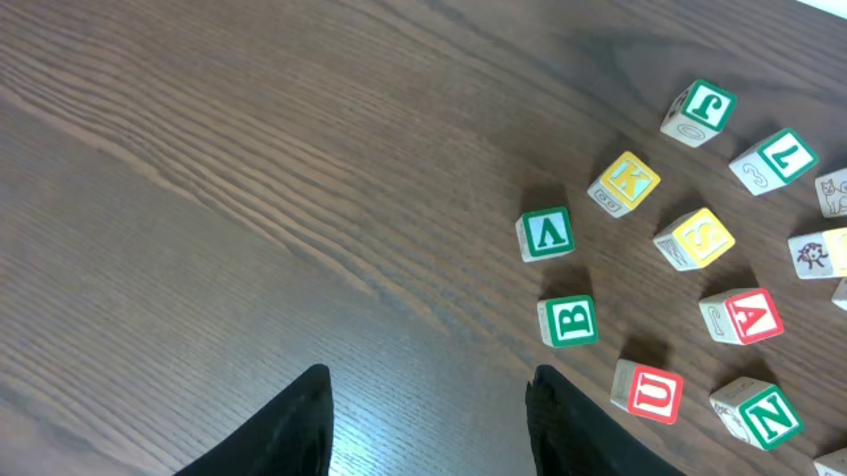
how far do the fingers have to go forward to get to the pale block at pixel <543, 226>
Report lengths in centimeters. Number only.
18.9
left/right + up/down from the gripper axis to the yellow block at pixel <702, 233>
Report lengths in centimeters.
right by 18.0, down by 4.7
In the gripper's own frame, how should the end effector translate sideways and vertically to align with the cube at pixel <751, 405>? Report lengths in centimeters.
right by 19.9, down by 13.4
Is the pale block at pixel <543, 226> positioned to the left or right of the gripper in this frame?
right
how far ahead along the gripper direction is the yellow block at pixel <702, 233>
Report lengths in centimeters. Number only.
18.2
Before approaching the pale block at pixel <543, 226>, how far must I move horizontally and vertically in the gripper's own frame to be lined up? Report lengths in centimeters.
right by 7.7, down by 4.6
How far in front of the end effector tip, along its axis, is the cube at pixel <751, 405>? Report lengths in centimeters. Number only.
11.9
